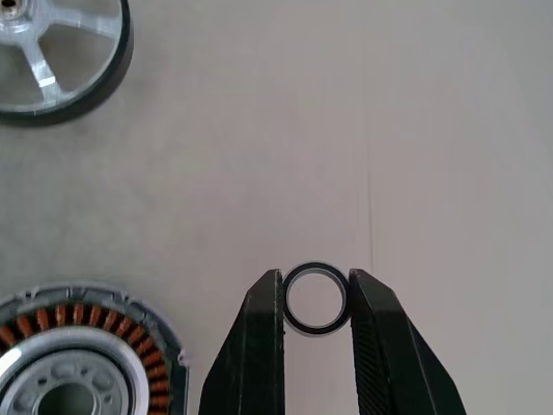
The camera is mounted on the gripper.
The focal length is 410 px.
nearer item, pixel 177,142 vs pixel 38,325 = pixel 38,325
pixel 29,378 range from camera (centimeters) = 14
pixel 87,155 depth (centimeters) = 19
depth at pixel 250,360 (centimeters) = 7
